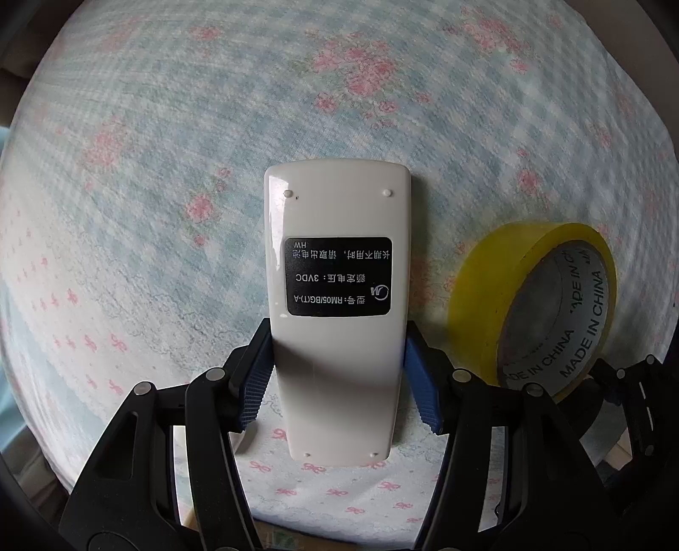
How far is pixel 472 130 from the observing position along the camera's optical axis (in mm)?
106

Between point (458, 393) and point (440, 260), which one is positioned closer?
point (458, 393)

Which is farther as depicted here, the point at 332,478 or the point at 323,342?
the point at 332,478

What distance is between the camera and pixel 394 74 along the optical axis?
10.2 cm

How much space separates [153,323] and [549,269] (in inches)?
8.95

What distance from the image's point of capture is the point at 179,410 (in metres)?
0.061

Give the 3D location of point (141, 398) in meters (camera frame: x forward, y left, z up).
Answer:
(0.056, 0.063, -0.044)

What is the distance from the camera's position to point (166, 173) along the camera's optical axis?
4.19 inches

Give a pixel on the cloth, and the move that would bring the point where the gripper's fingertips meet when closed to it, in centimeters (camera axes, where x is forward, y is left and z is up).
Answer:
(170,127), offset (-2.7, 8.9, 10.4)

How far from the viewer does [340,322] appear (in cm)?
9.9

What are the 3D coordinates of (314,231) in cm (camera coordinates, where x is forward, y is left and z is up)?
(9.4, 0.9, 1.0)

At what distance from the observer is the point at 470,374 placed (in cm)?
7.4

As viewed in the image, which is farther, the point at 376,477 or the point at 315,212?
the point at 376,477

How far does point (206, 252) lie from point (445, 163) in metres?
0.119

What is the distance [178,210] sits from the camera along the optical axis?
10.9 cm

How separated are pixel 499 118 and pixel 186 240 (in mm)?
171

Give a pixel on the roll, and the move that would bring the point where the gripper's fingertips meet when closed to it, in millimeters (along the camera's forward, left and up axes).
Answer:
(539, 297), offset (-13, -116, 13)

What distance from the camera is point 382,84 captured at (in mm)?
103

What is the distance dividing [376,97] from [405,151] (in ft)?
0.099

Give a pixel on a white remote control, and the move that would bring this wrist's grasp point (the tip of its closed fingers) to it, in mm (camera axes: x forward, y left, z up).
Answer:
(338, 271), offset (-34, 0, 30)
